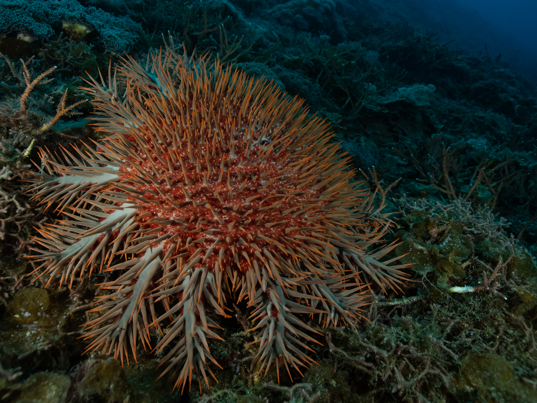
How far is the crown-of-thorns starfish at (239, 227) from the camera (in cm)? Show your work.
Edges: (37, 267), (403, 267)
True size ≈ 28.4 cm
Apparent size = 403 − 37 = 366 px
Focal length ≈ 350 px
Depth = focal length × true size / apparent size = 350 × 28.4 / 366 = 27.2 cm
